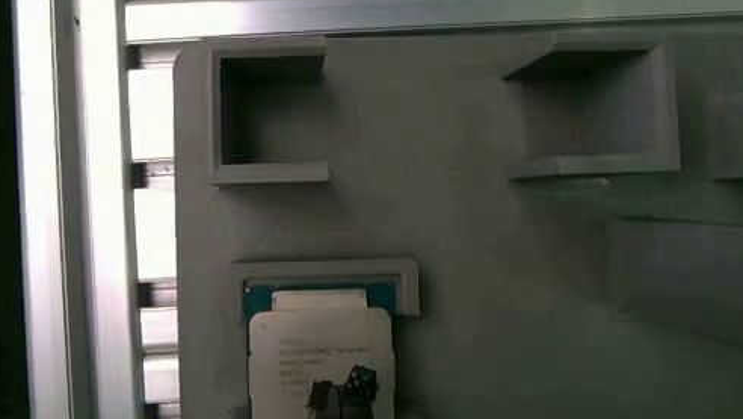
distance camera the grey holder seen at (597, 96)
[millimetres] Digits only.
188
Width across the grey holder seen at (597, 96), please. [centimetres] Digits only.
4.7
